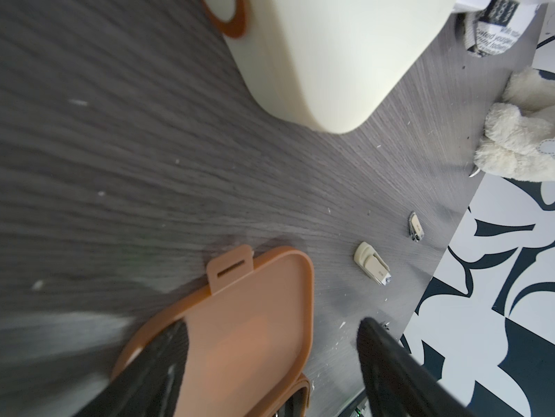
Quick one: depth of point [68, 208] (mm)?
Close to 58 millimetres.
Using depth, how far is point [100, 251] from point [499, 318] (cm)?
About 83.6 centimetres, straight-line.
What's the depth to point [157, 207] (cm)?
It's roughly 7.3 centimetres from the lens.
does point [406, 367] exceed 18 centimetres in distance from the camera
nope
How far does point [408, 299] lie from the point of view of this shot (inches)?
It's roughly 19.8 inches from the lens.
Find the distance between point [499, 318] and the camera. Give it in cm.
60.3 centimetres from the camera.
